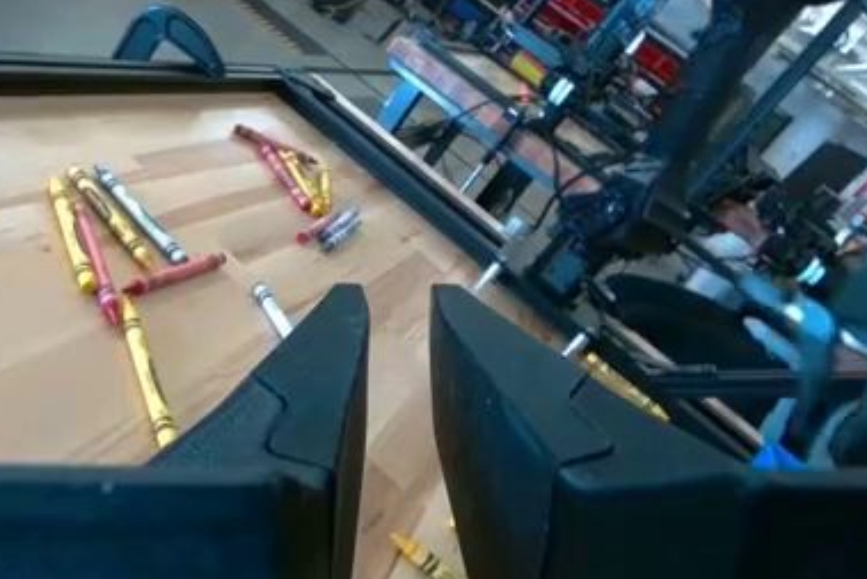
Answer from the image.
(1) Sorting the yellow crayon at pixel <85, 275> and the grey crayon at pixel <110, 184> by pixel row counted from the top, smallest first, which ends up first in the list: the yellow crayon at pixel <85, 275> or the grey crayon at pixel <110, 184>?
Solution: the grey crayon
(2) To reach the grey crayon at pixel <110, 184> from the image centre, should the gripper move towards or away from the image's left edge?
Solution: towards
